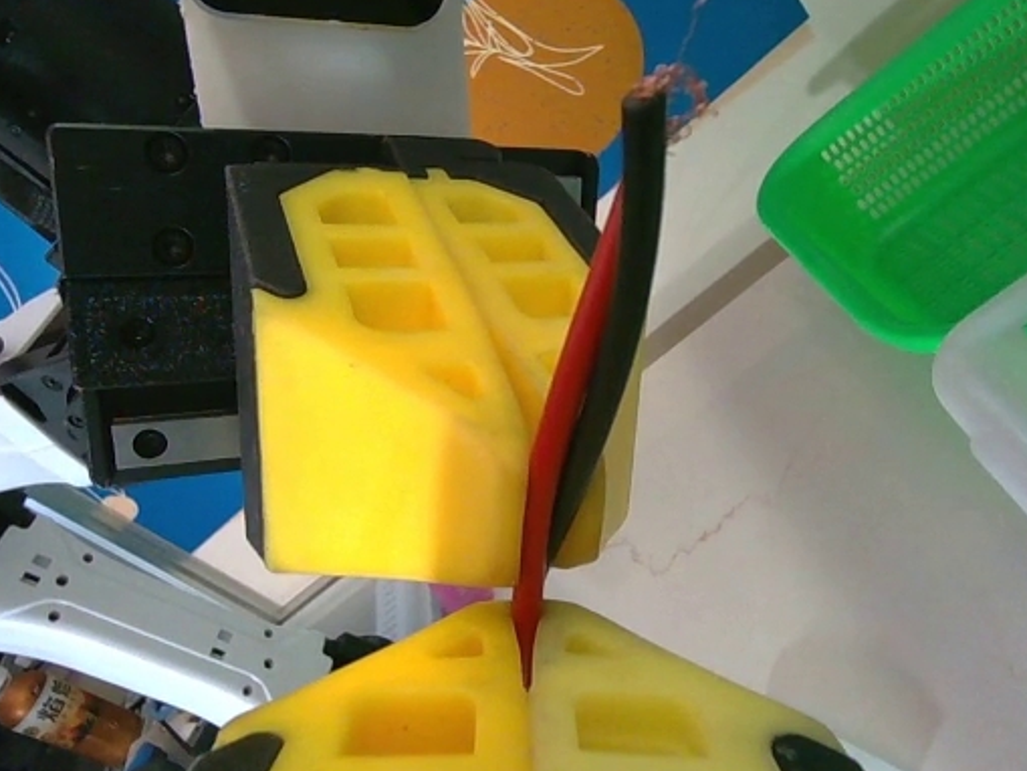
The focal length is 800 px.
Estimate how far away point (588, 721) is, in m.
0.071
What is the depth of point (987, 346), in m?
0.367
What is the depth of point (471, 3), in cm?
58.7
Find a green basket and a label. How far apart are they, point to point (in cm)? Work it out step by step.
Green basket: at (1015, 128), depth ≈ 56.4 cm
Label: at (61, 719), depth ≈ 80.0 cm
Offset in the image plane ≈ 98.0 cm
Depth offset = 80.0 - 56.4 = 23.6 cm
Straight-line distance = √(offset in the image plane² + depth offset²) = √(98.0² + 23.6²) = 100.8 cm
